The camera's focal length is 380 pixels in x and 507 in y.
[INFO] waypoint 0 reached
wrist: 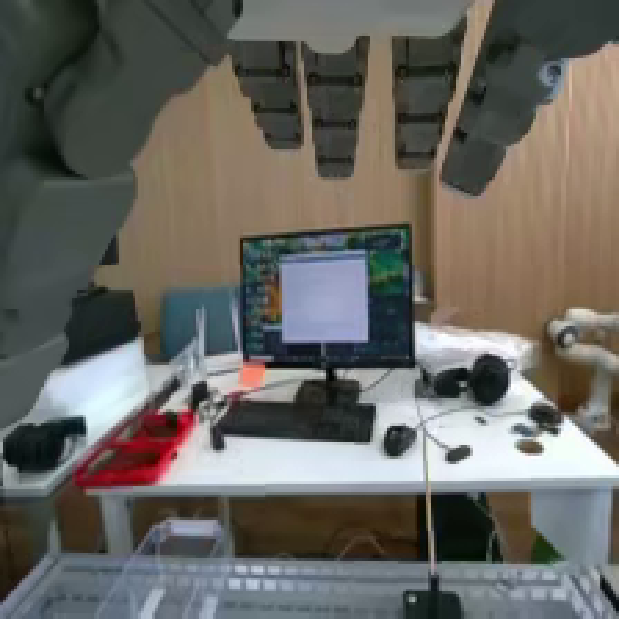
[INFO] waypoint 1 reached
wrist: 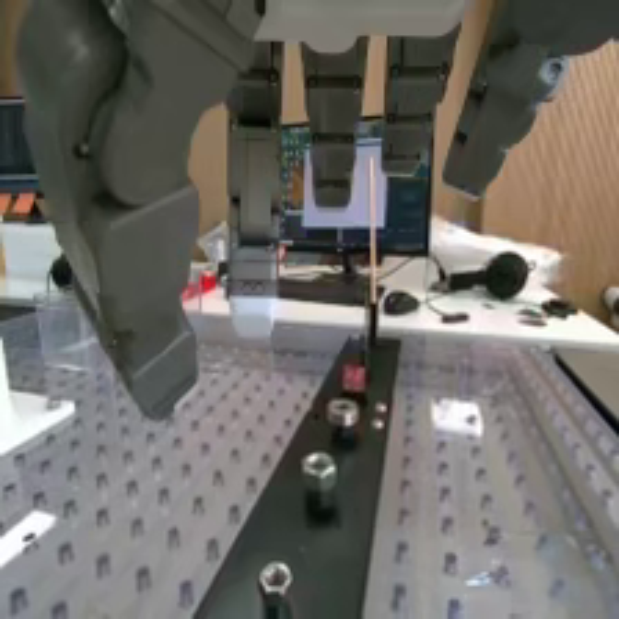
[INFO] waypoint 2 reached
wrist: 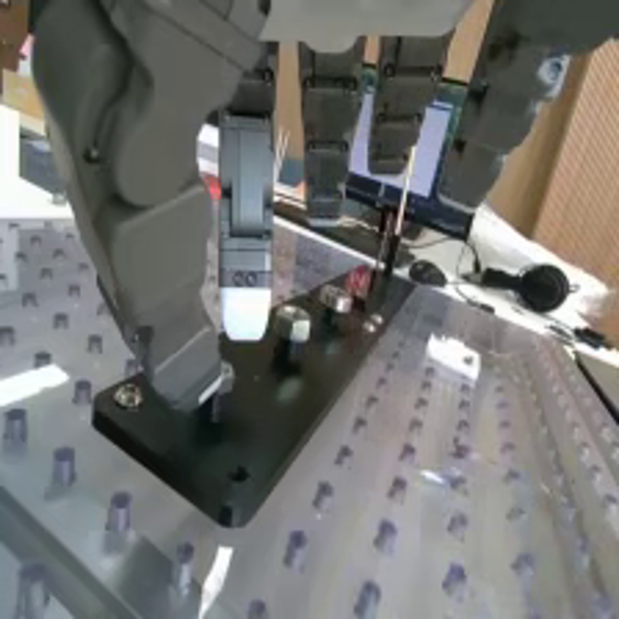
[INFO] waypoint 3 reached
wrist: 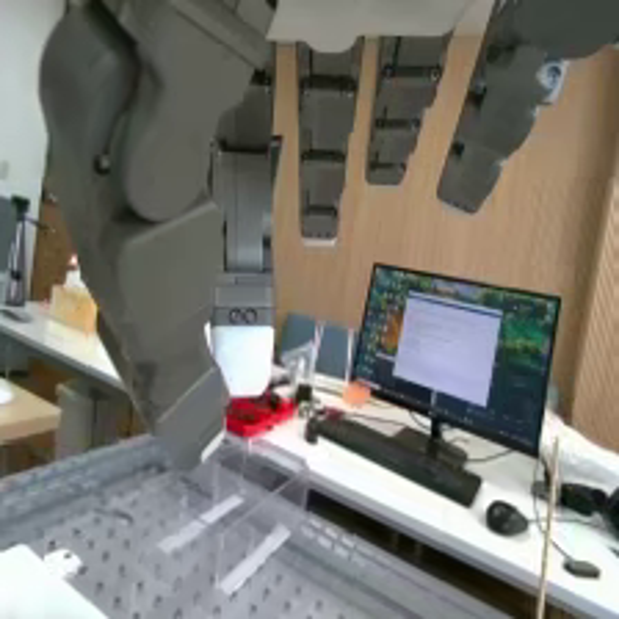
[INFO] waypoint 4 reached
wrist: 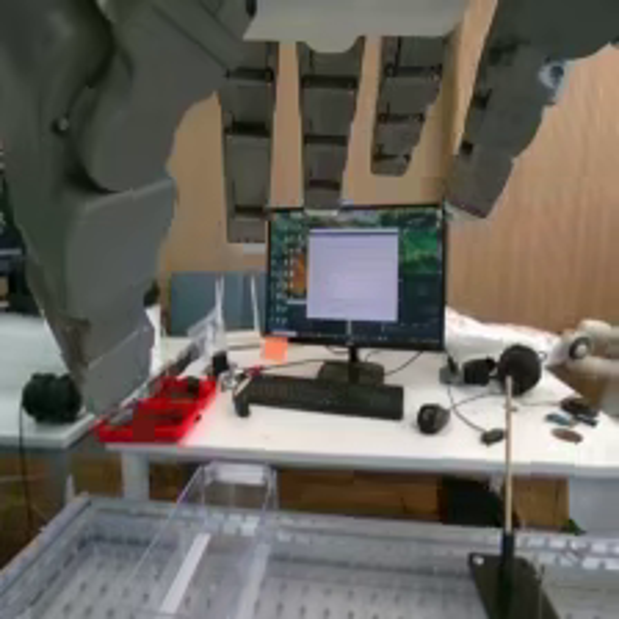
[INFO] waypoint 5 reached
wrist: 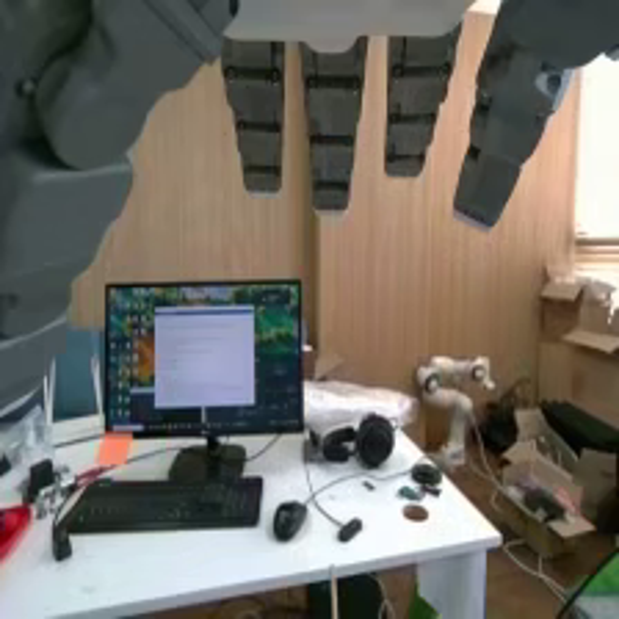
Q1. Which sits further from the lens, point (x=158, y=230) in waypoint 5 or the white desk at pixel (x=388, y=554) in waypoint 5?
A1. Looks like point (x=158, y=230) in waypoint 5.

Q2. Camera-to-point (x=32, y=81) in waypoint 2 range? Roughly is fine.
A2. Roughly 1.4 meters from the viewpoint.

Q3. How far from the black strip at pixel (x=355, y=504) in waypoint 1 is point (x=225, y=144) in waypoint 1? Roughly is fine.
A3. It's about 3.1 meters.

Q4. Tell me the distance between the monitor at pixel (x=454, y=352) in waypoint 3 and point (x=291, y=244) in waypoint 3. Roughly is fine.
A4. The distance is about 2.3 meters.

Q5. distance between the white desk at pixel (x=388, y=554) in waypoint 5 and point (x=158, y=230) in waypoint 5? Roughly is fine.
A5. Somewhere around 2.3 meters.

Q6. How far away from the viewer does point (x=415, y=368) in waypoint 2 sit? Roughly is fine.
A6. I'd say 0.3 meters.

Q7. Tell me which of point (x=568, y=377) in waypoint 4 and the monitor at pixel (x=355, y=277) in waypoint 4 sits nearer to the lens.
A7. The monitor at pixel (x=355, y=277) in waypoint 4 sits closer.

